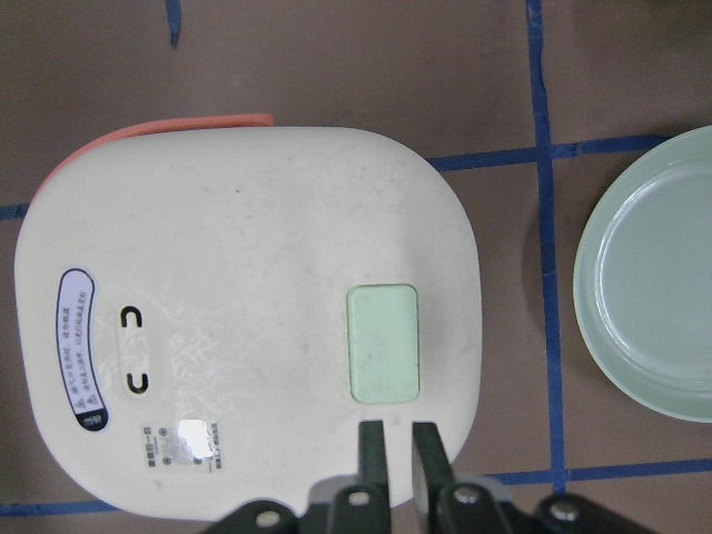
Measured in 3D, the distance from the surface at (x=595, y=145) to the surface at (x=114, y=189) is 0.304 m.
The camera is separated from the surface at (x=137, y=425) by 0.196 m.
The surface at (x=283, y=388) and the surface at (x=175, y=517) are 0.078 m apart.
The surface at (x=595, y=145) is at a depth of 0.352 m.
The surface at (x=576, y=278) lies at roughly 0.341 m from the camera.
The camera is separated from the surface at (x=183, y=261) by 0.187 m.
Seen from the camera, the surface at (x=283, y=388) lies at a depth of 0.192 m.
